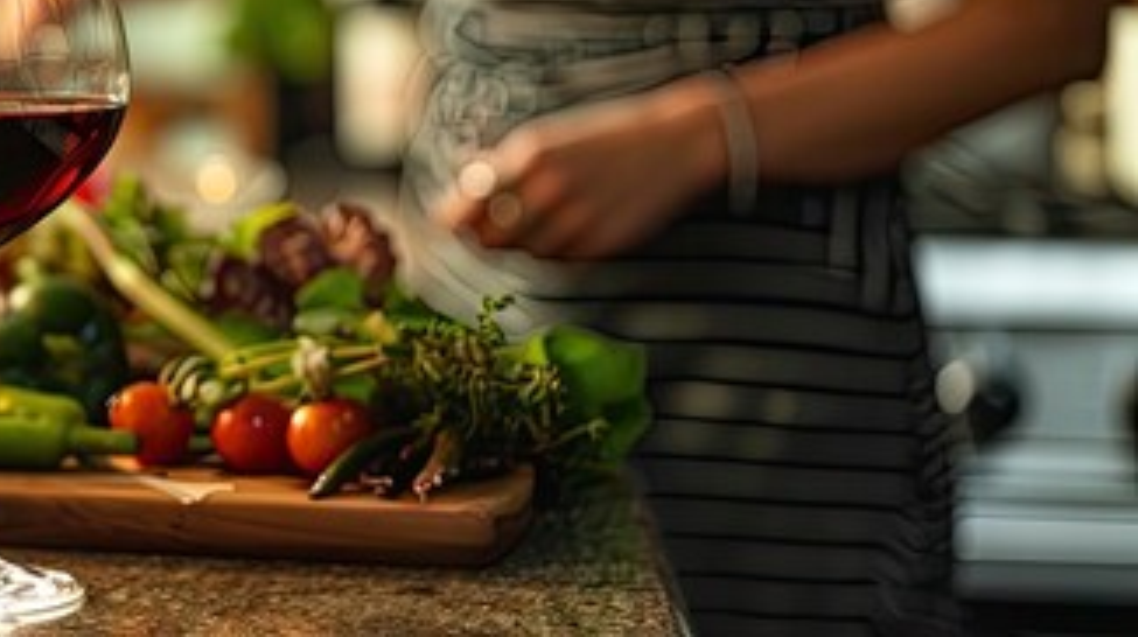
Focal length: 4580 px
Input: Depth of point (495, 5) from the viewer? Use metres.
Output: I'd estimate 2.575 metres.
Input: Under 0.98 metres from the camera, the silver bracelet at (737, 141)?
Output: No.
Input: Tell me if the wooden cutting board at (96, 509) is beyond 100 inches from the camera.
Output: No.
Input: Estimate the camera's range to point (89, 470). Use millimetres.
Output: I'd say 1932 millimetres.
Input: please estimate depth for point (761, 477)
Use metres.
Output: Its depth is about 2.502 metres.
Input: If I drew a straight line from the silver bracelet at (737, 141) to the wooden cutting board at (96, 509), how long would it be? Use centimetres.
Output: It's about 62.6 centimetres.
